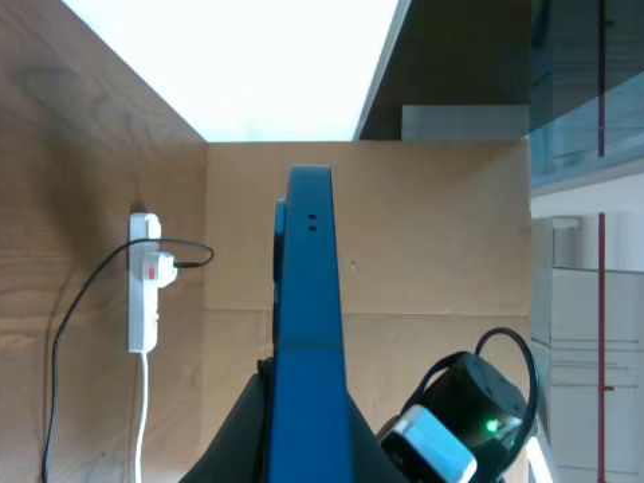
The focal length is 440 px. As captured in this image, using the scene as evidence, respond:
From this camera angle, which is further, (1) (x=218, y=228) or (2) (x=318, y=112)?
(1) (x=218, y=228)

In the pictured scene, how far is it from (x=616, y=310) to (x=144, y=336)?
3309 millimetres

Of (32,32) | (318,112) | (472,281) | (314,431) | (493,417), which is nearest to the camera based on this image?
(314,431)

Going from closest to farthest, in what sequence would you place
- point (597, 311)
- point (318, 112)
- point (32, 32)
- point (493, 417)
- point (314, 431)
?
point (314, 431) < point (493, 417) < point (32, 32) < point (318, 112) < point (597, 311)

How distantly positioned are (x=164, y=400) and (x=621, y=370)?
3273mm

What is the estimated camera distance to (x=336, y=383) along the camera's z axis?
7.2 cm

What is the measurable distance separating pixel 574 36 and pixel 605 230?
4.261ft

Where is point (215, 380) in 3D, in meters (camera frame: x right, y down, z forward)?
(-0.267, 0.346, 1.070)

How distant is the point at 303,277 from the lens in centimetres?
9.0

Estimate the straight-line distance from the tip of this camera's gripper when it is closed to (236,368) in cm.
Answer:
103.6

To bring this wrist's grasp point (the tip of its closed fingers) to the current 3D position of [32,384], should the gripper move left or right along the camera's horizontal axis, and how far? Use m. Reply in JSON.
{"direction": "left", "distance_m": 0.275}

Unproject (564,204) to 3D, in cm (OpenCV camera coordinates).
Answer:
(158.8, -24.3, 294.1)

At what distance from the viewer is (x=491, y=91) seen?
8.447 ft

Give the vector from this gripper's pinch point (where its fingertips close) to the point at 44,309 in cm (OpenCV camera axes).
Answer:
(-27.4, 3.5, 32.8)

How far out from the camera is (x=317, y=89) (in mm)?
730

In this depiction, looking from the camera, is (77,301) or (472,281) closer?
(77,301)

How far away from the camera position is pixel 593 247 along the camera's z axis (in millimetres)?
3062

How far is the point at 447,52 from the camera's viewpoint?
2.41 m

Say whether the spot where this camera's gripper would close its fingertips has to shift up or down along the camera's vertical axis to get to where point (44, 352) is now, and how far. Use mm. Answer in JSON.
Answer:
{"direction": "down", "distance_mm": 78}

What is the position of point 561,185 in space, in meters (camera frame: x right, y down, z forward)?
(1.487, -0.347, 2.784)

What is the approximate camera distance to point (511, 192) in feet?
3.41

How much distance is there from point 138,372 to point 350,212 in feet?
1.94

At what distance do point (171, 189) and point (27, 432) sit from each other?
49.3 centimetres

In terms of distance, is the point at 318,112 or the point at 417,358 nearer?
the point at 318,112

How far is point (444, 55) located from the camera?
2.42 metres

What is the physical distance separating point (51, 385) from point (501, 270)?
0.93m

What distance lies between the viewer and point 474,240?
104.1 centimetres
